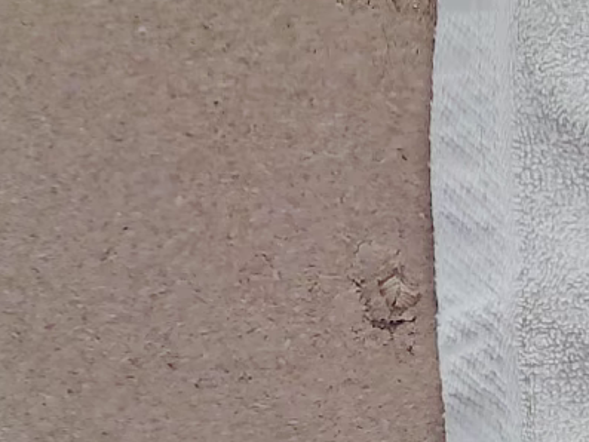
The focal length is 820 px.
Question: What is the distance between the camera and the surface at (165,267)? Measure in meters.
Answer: about 0.175 meters

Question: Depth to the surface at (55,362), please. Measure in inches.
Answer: about 6.9 inches

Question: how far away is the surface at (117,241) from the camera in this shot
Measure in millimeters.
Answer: about 175 millimeters

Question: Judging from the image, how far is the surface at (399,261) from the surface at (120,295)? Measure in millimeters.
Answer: about 61 millimeters

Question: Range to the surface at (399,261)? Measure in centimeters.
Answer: about 17.8 centimeters

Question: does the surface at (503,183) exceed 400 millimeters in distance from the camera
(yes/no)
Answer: no

